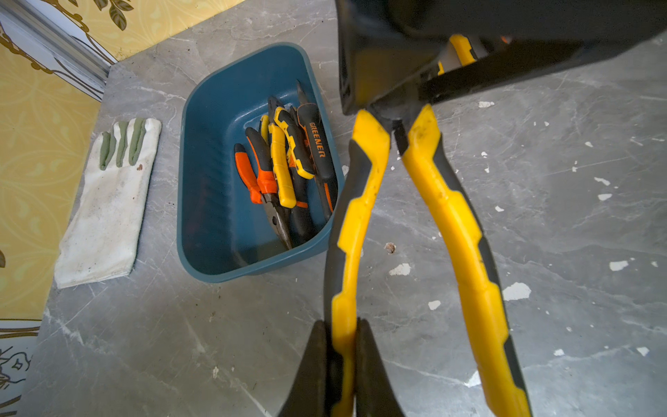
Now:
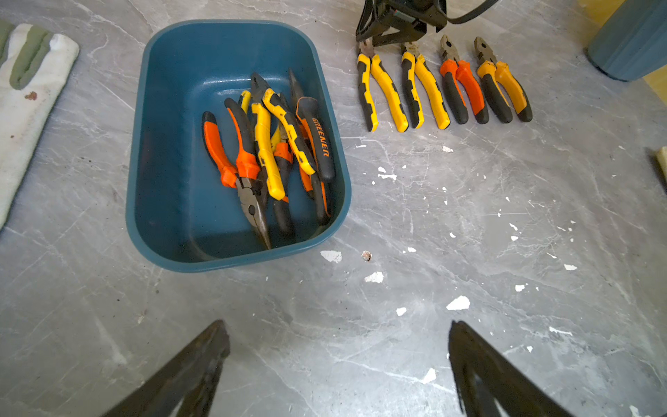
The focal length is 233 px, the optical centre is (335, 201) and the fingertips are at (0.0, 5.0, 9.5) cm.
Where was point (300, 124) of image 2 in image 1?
[302, 132]
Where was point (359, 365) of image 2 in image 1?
[389, 362]
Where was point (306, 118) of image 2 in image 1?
[306, 124]
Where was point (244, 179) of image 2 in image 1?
[266, 195]
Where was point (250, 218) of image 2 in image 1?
[274, 228]
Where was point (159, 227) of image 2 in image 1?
[205, 248]
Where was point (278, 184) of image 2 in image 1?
[288, 194]
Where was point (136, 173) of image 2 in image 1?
[181, 210]
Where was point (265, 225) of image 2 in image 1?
[285, 232]
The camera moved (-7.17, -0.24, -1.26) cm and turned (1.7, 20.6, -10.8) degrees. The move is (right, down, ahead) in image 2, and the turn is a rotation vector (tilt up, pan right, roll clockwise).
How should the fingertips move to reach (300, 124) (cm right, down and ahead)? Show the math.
Match in image 1: (302, 132)
Lens distortion: small
With the camera's turn undone = (302, 132) rotated by (-1.7, -20.6, 10.8) degrees = (224, 118)
Disparity in x = 224 - 300 = -76 px
Pixels from centre = 224 - 335 = -111 px
Depth = (focal length * move right - pixels from centre * move ahead) / disparity = (233 * (-7.17) - (-111) * (-1.26)) / (-76) = (-1670.61 - 139.86) / (-76) = -1810.47 / (-76) = 23.8 cm
Right of the camera ~ -3.6 cm
Down from the camera ~ -7.3 cm
Offset = (right, down, depth) - fingertips = (-3.6, -7.3, 23.8) - (0.0, 5.0, 9.5) = (-3.6, -12.3, 14.3) cm
Between the fingers? no
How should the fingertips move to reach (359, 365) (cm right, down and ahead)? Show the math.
Match in image 1: (389, 362)
Lens distortion: small
With the camera's turn undone = (389, 362) rotated by (-1.7, -20.6, 10.8) degrees = (272, 373)
Disparity in x = 272 - 359 = -87 px
Pixels from centre = 272 - 335 = -63 px
Depth = (focal length * move right - pixels from centre * move ahead) / disparity = (233 * (-7.17) - (-63) * (-1.26)) / (-87) = (-1670.61 - 79.38) / (-87) = -1749.99 / (-87) = 20.1 cm
Right of the camera ~ 2.0 cm
Down from the camera ~ 13.2 cm
Offset = (right, down, depth) - fingertips = (2.0, 13.2, 20.1) - (0.0, 5.0, 9.5) = (2.0, 8.2, 10.6) cm
Between the fingers? no
